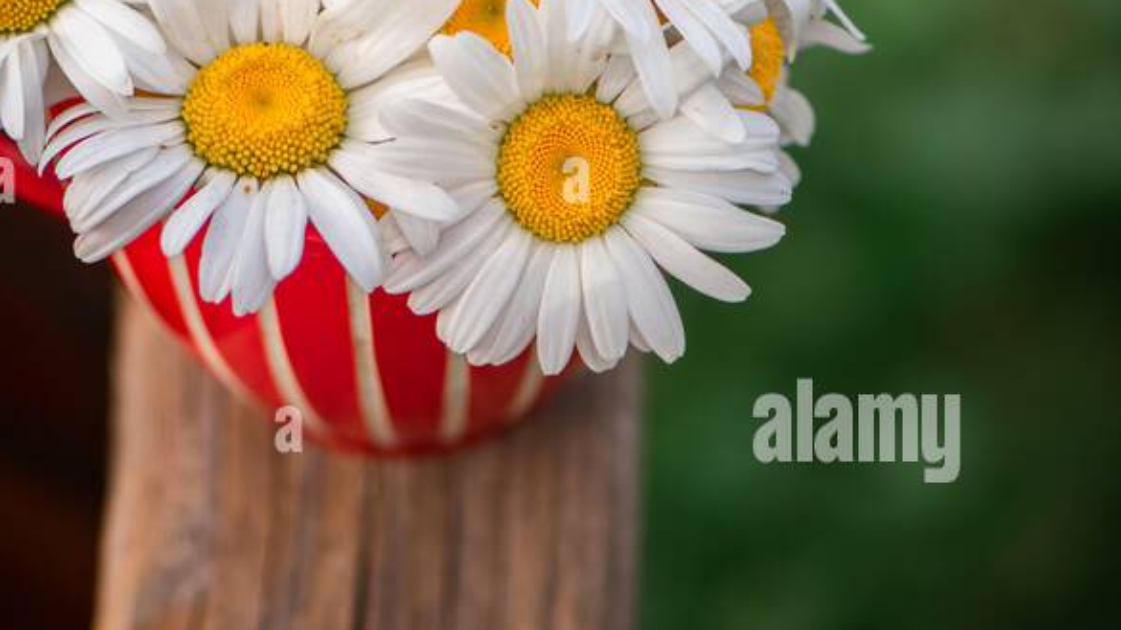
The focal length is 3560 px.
Prompt: Tell which is farther away: pixel (138, 60) or pixel (543, 498). Format: JSON
Response: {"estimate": "pixel (543, 498)"}

Prompt: camera to the yellow flower center seen at (265, 112) distance pls
(in cm) Format: JSON
Response: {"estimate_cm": 55.7}

Prompt: Estimate the real-world distance between pixel (543, 498) and the yellow flower center seen at (265, 112). (in cm) Format: JSON
Response: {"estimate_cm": 15.3}

